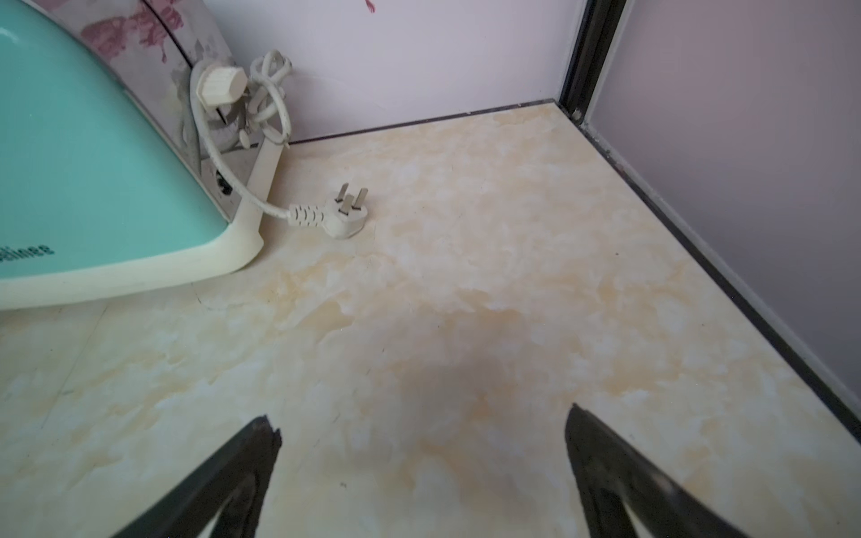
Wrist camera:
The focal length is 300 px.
(1) What two moves in the plane perpendicular to the gripper's axis would put the TCP in line with the glossy mint-green toaster at (94, 153) in mm?
Solution: left: 186 mm, up: 62 mm
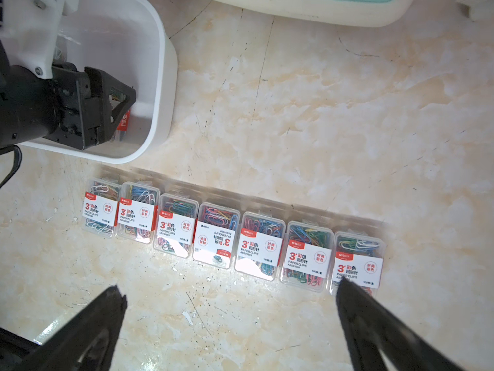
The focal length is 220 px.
(2) What two moves in the plane perpendicular to the gripper's axis would put the TCP in line with the white rounded plastic storage box at (168, 82) in mm?
Solution: left: 71 mm, up: 60 mm
